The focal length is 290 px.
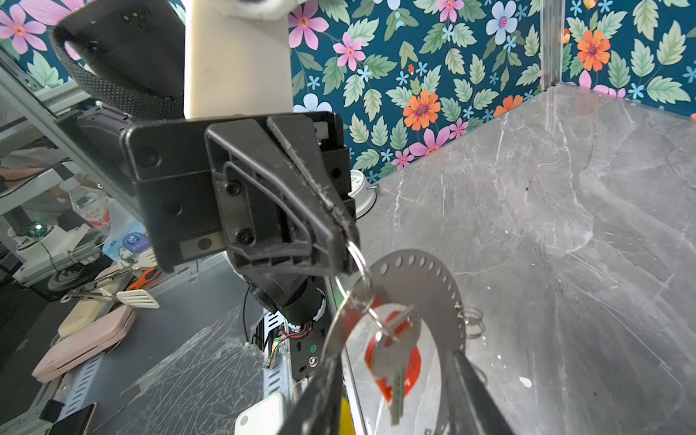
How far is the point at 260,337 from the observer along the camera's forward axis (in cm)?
52.5

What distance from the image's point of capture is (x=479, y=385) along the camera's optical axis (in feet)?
0.26

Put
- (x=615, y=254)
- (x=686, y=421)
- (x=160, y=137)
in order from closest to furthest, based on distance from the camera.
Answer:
(x=160, y=137) < (x=686, y=421) < (x=615, y=254)

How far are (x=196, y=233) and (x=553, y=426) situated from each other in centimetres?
36.3

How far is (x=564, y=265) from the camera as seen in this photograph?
0.38 metres

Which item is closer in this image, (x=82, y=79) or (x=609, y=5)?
(x=82, y=79)

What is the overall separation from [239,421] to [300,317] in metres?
0.13

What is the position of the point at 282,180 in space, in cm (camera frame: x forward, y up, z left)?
(10.6, 1.2, 2.1)

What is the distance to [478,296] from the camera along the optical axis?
16.05 inches

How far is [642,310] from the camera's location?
0.993 feet

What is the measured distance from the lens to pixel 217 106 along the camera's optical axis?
0.484 feet

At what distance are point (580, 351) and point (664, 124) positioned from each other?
1.526ft

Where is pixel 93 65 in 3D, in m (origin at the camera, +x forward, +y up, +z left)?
(0.179, 0.079, 0.136)

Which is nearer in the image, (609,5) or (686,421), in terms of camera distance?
(686,421)

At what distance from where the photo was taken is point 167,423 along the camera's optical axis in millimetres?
495

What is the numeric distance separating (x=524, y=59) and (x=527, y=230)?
0.52 metres

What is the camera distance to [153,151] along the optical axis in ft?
0.41
